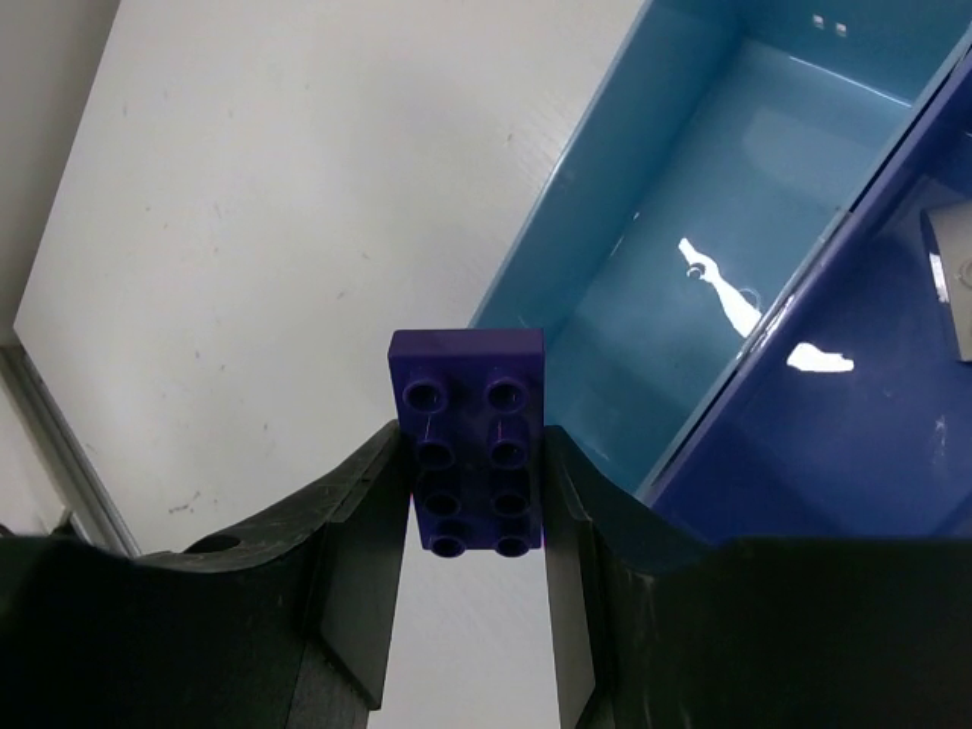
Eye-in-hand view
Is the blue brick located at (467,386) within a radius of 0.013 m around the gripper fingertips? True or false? False.
